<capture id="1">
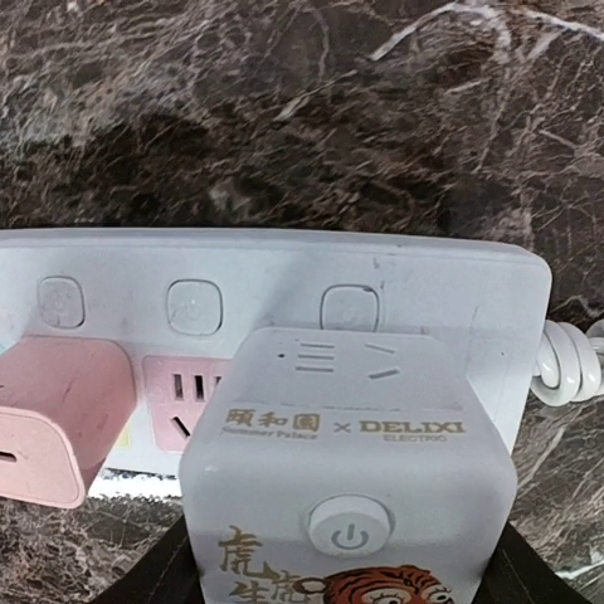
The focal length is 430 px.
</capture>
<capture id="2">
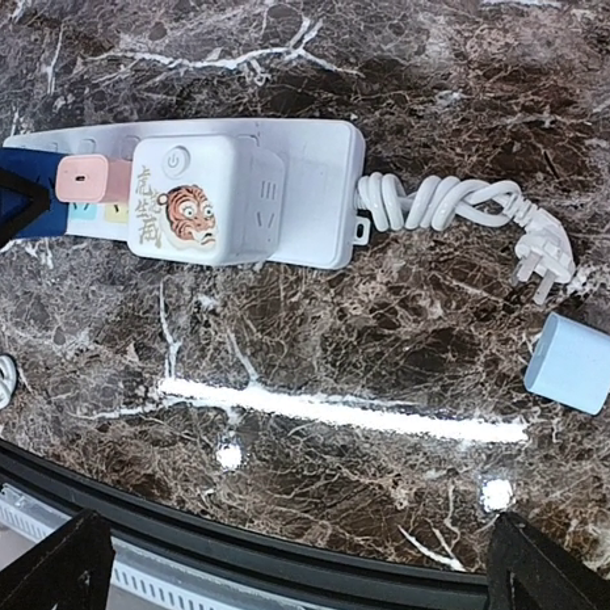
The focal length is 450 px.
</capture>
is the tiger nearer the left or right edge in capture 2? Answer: Left.
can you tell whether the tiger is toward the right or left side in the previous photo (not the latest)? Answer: Right.
